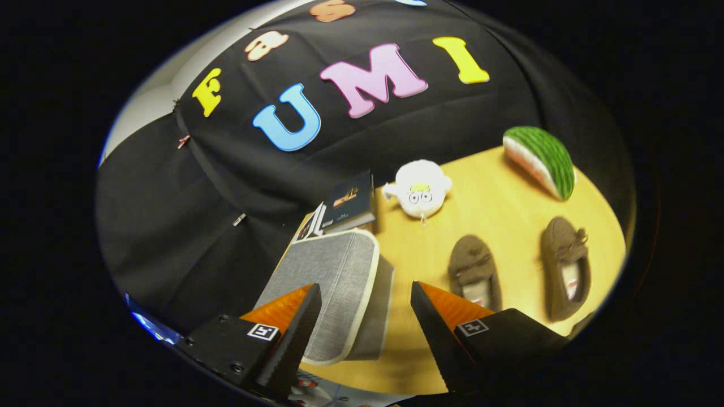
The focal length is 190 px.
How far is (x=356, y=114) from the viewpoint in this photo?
0.665 m

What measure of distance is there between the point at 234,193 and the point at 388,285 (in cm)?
106.4

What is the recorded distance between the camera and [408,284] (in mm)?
368

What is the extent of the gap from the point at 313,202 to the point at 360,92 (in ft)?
2.210

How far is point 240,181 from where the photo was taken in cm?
91.0

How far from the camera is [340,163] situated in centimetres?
82.5

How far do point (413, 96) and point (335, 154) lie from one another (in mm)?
451

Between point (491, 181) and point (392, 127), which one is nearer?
point (491, 181)

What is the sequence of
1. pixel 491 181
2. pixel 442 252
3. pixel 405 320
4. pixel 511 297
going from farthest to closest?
pixel 491 181 → pixel 442 252 → pixel 405 320 → pixel 511 297

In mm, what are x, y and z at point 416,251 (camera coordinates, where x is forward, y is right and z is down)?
(433, 118, 115)

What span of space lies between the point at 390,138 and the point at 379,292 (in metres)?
0.668

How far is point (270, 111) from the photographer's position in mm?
654

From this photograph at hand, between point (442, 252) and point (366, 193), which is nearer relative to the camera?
point (442, 252)

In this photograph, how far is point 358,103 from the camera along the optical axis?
24.76 inches

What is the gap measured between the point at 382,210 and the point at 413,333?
18.79 inches

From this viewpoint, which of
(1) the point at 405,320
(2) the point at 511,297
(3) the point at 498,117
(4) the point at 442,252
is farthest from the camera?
(3) the point at 498,117

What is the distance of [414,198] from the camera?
47.5cm

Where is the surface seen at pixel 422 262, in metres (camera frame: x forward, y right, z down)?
(0.398, 0.126, 0.135)

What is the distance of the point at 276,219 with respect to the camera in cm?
106.7

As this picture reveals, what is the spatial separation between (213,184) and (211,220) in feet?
0.846

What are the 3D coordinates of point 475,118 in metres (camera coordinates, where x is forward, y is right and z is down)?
(0.604, 0.467, -0.457)

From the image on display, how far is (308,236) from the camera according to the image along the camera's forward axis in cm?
54.4
